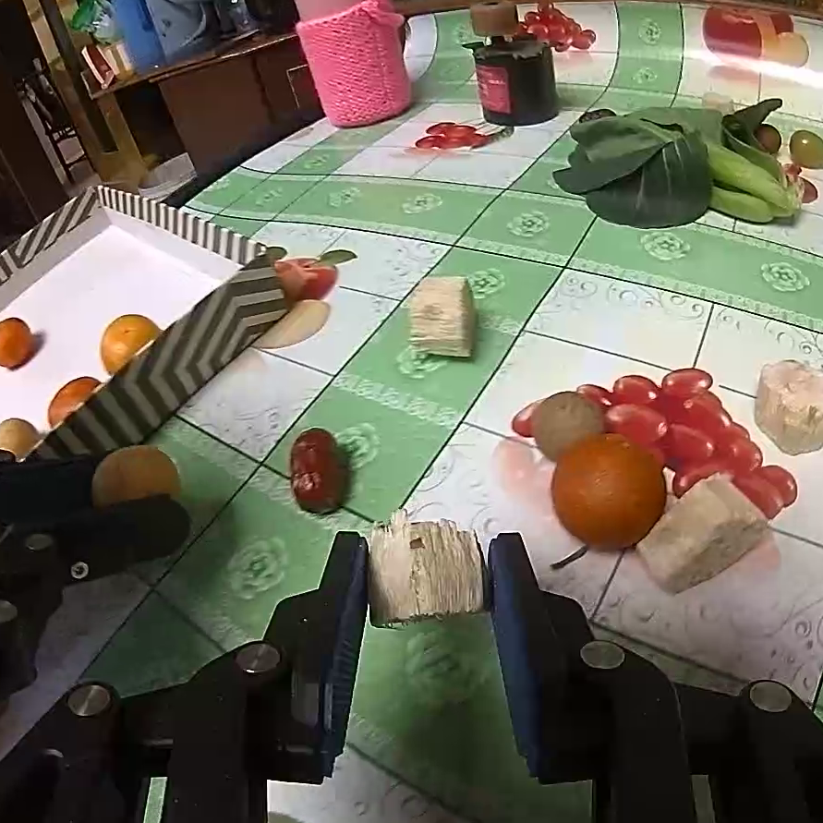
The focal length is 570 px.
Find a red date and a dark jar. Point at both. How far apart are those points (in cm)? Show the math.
Red date: at (315, 470), depth ≈ 17.3 cm
Dark jar: at (512, 77), depth ≈ 33.8 cm
Gap in the image plane ≈ 25.9 cm
Depth gap = 33.8 - 17.3 = 16.5 cm
Distance = sqrt(gap in the image plane^2 + depth gap^2) = sqrt(25.9^2 + 16.5^2) = 30.7 cm
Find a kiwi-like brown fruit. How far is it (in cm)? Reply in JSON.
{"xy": [559, 423], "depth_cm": 16.4}
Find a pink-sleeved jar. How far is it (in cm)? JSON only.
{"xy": [350, 35], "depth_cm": 36.1}
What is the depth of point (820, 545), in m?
0.132
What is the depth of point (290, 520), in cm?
18.0
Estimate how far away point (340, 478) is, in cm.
17.7
